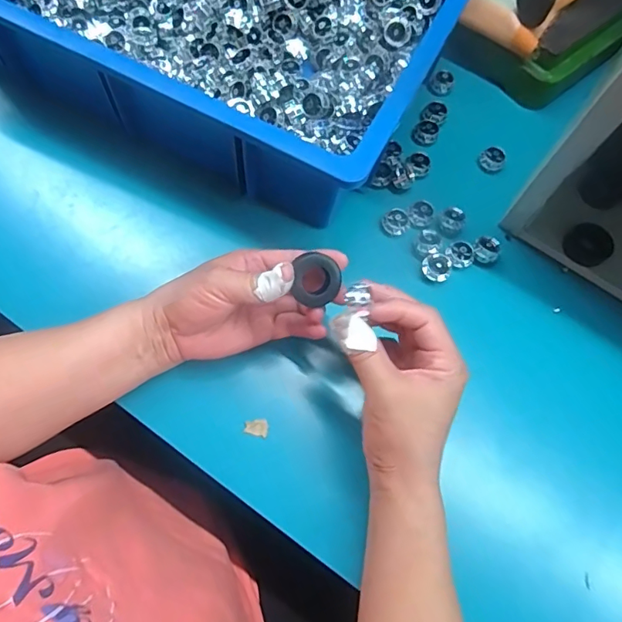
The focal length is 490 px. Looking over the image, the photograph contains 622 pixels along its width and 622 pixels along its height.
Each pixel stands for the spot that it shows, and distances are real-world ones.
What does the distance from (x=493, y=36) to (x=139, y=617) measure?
57.7cm

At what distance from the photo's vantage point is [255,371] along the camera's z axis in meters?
0.409

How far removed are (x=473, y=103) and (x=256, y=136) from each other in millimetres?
292

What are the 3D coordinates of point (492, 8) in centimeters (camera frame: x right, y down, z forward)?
(18.1, -30.4, 49.6)

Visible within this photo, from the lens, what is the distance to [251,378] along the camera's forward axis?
0.406 metres

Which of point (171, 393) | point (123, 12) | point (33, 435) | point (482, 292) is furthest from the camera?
point (123, 12)

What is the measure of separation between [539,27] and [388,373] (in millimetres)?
419

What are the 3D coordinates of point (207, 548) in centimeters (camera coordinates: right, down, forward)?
(-9.3, 20.8, 43.8)

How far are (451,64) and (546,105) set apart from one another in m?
0.115

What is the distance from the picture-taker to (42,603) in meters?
0.230

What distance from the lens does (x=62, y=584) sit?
0.250m

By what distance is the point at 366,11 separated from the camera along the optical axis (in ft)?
1.632

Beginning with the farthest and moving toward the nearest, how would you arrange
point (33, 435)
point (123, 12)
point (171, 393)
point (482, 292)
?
point (123, 12) > point (482, 292) > point (171, 393) > point (33, 435)

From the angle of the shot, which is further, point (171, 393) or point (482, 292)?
point (482, 292)

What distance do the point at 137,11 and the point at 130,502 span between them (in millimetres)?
466

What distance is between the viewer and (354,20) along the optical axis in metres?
0.494

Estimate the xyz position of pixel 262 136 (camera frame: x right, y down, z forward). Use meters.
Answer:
(-0.037, -0.130, 0.361)

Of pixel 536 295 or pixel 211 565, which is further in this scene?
pixel 536 295

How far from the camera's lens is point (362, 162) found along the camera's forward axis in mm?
357

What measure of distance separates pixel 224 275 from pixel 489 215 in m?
0.283

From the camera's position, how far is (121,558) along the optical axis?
31.7cm

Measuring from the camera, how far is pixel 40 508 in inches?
10.81
